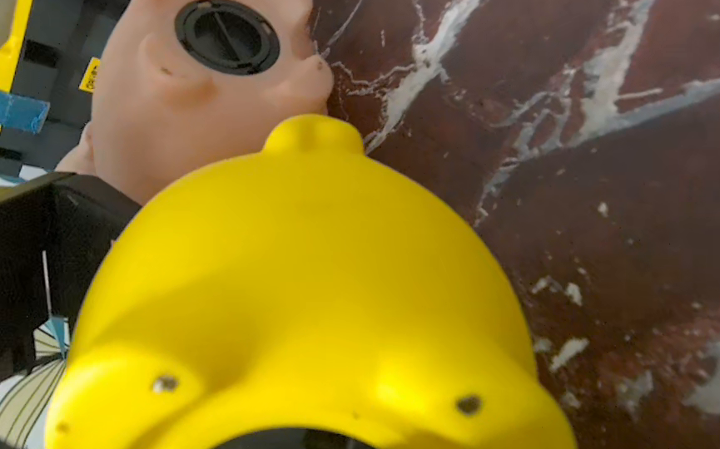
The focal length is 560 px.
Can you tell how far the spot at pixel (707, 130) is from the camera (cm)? 13.6 cm or so.
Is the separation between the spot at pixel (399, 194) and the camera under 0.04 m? nope
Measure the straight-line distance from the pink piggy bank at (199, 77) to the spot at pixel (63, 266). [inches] It comes to 3.1 in.
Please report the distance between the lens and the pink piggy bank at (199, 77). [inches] Roughly 7.7 in.
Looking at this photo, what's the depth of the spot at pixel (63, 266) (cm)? It's about 18.1 cm away.
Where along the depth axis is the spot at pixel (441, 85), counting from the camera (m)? Its depth is about 0.208 m.
